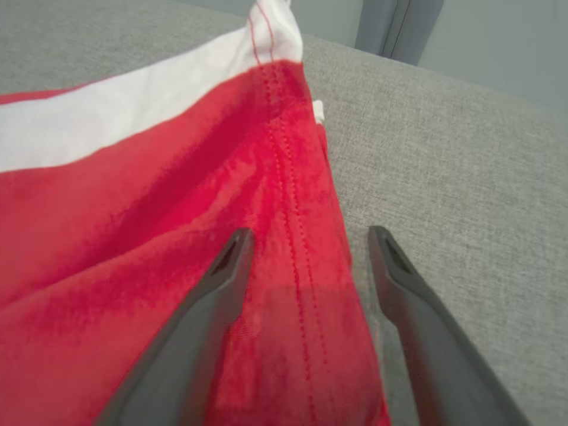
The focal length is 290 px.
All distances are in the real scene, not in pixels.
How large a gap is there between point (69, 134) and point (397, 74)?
0.163 meters

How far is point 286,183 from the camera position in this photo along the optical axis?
115mm

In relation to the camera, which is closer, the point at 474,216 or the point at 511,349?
the point at 511,349

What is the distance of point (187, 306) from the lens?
0.242 ft

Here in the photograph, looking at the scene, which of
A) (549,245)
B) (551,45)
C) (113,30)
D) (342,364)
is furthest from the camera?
(551,45)

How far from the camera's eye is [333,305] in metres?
0.097

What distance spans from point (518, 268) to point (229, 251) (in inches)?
4.36

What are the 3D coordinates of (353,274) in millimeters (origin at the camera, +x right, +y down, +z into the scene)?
(26, 23, 106)

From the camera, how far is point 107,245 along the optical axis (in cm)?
10.8

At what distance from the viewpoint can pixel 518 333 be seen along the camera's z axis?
0.098 metres

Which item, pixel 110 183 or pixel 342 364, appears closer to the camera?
pixel 342 364

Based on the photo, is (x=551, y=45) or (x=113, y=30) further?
(x=551, y=45)

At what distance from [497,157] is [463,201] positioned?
0.034m

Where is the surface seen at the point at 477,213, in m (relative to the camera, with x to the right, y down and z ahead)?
(0.082, 0.000, 0.118)

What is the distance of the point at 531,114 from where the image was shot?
0.146 meters

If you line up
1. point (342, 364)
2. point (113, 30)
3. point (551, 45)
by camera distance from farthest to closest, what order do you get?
point (551, 45) > point (113, 30) > point (342, 364)

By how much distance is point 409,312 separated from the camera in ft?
0.240

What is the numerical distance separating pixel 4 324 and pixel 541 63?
1.955 ft

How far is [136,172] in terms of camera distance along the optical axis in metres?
0.118

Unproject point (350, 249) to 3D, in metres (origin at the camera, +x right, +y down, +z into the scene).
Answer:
(0.025, 0.014, 0.109)

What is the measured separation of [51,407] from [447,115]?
193 mm

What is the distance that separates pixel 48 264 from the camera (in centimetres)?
10.4

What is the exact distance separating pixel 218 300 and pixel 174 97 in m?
0.101
